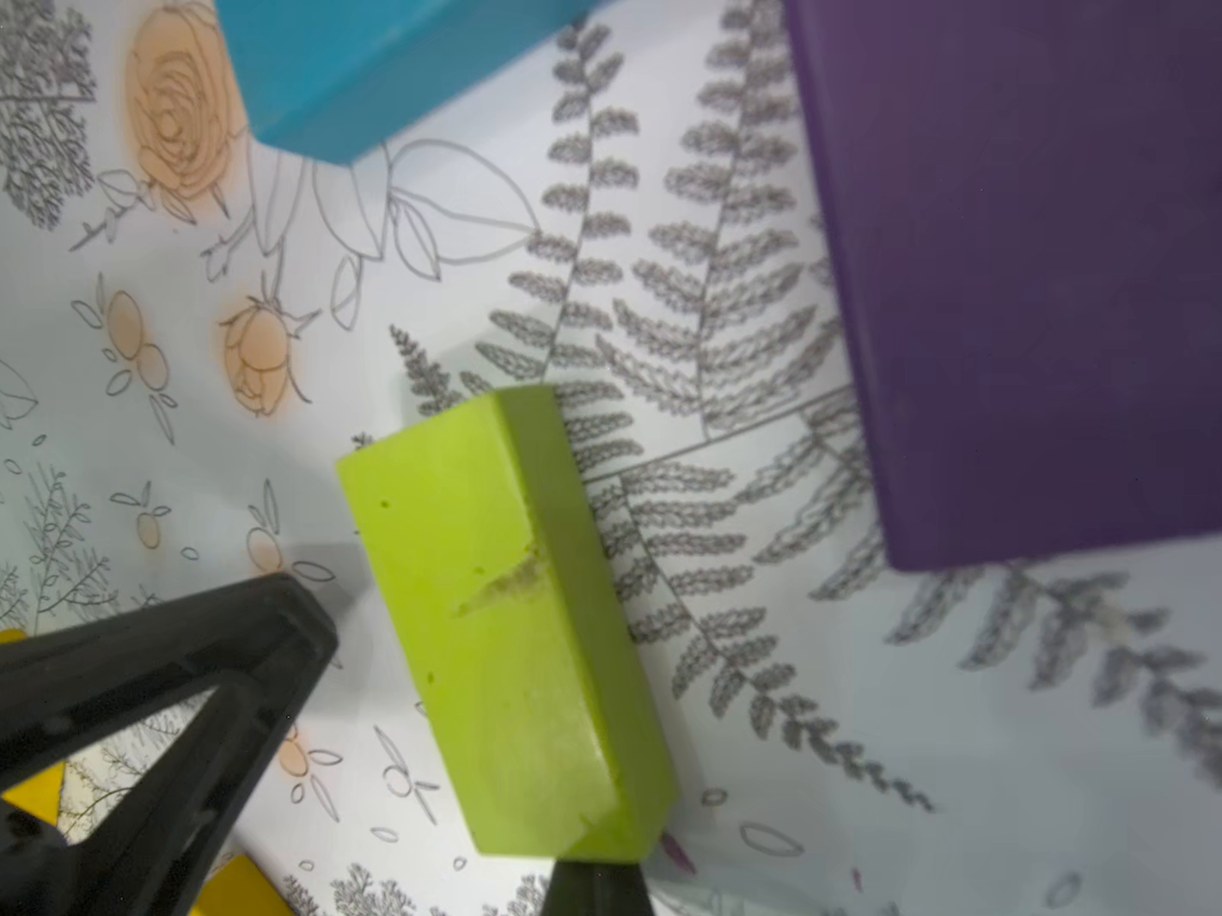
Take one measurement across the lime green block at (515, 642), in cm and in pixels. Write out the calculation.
Physical span: about 3.1 cm
Edges: (414, 676), (620, 609)
Span in the image = sqrt((620 - 414)^2 + (676 - 609)^2) = 217 px
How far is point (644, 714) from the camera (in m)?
0.083
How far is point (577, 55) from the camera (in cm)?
6.9
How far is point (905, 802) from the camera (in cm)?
7.4
